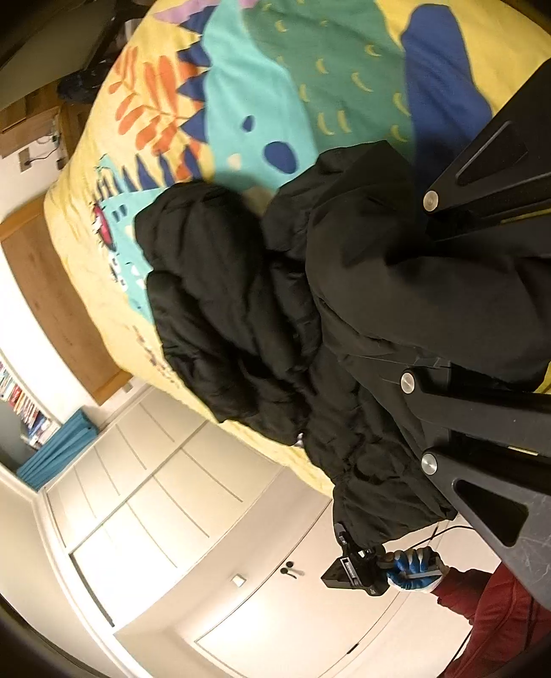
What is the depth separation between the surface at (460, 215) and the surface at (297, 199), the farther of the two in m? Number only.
0.142
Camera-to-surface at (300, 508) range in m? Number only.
1.482
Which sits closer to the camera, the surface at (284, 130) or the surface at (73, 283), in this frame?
surface at (284, 130)
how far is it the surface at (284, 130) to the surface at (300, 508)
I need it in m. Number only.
1.880
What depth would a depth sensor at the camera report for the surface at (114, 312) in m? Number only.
1.222
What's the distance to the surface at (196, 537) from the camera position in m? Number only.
1.056
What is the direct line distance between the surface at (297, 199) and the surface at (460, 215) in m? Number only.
0.169
